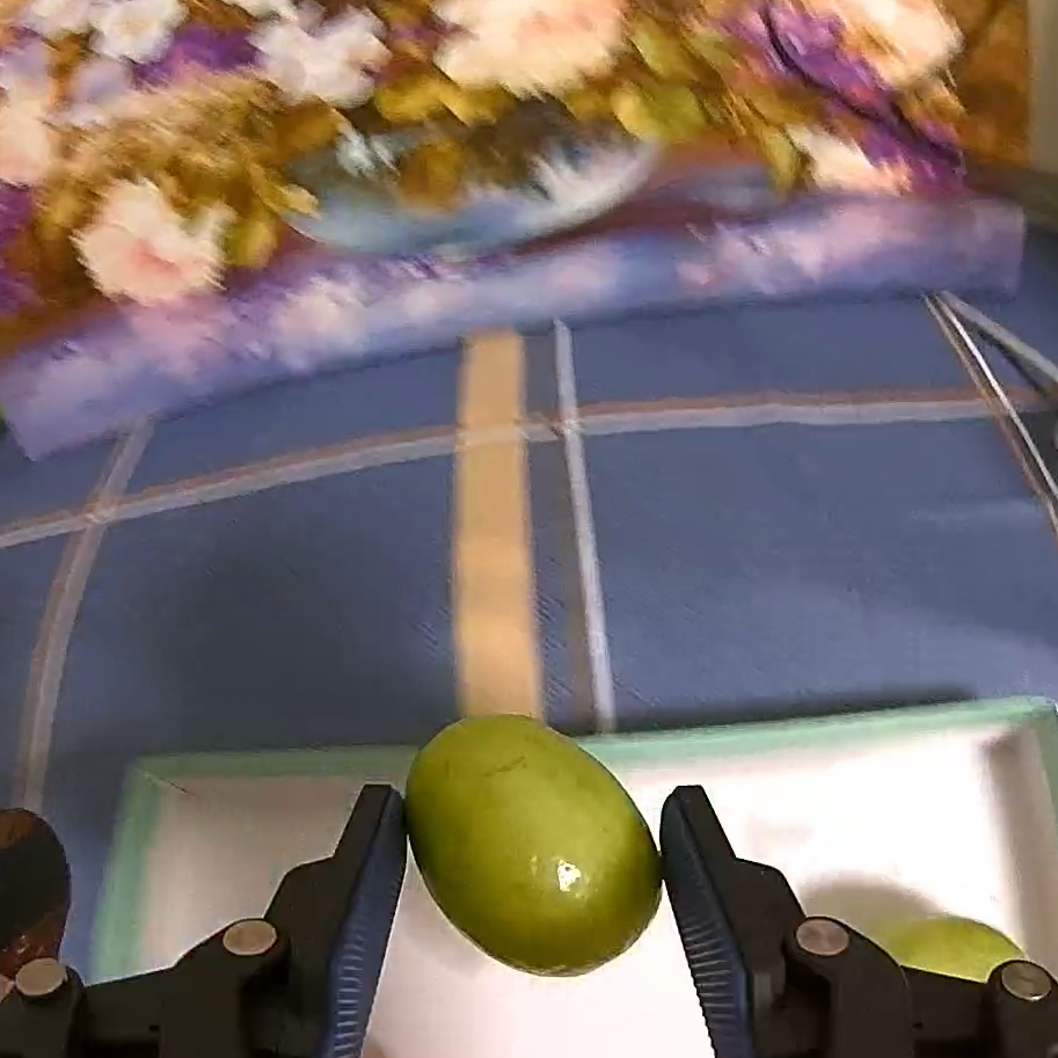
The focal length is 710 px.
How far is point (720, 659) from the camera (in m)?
0.22
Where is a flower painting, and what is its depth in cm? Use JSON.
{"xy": [438, 104], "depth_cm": 23.8}
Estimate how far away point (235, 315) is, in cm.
30.7
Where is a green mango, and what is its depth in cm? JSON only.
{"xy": [533, 858], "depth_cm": 10.1}
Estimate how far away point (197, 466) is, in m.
0.31
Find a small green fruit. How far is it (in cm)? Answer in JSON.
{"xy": [948, 947], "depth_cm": 13.7}
